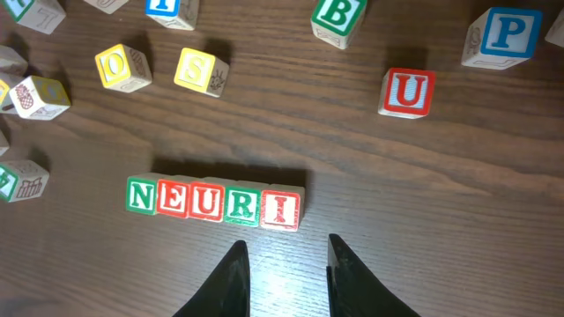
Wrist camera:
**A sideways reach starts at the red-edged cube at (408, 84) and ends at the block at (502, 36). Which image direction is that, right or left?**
Right.

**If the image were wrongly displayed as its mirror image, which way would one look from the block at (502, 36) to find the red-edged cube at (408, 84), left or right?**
Right.

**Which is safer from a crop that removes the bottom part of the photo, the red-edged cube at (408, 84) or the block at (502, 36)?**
The block.

